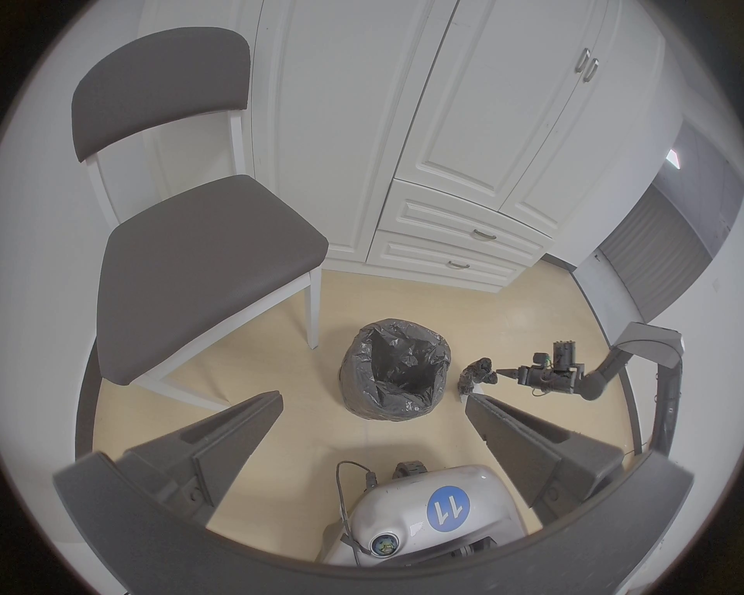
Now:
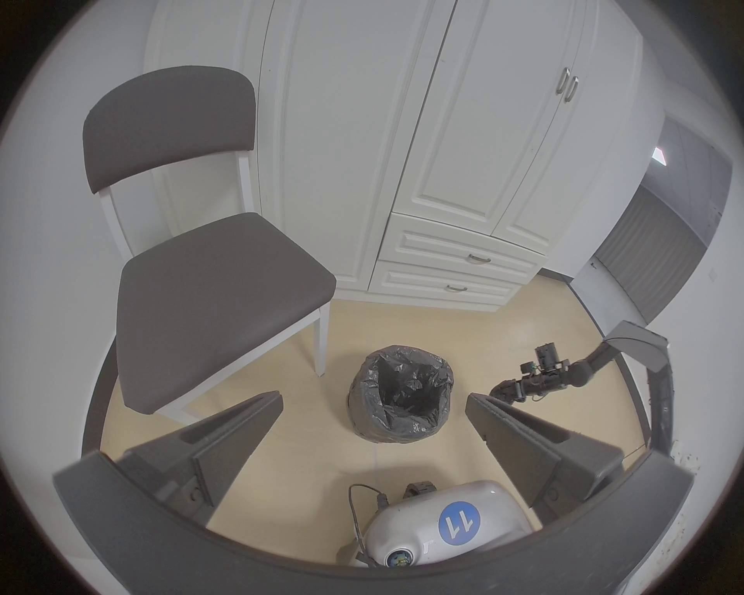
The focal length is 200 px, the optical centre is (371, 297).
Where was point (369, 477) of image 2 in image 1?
[358, 454]
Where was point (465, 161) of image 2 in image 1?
[475, 129]
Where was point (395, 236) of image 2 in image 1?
[396, 205]
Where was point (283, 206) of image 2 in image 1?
[277, 169]
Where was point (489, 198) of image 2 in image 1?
[499, 171]
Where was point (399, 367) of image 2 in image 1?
[394, 342]
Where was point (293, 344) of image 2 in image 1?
[285, 314]
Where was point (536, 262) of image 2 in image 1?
[542, 244]
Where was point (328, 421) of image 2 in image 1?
[319, 395]
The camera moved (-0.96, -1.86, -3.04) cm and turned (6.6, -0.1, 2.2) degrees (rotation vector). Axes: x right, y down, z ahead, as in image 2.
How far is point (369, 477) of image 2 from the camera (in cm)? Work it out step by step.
Match in image 1: (358, 454)
Lens distortion: too large to triangulate
Estimated depth ≈ 46.4 cm
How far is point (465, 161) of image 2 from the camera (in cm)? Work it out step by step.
Match in image 1: (475, 129)
Lens distortion: too large to triangulate
Estimated depth ≈ 47.7 cm
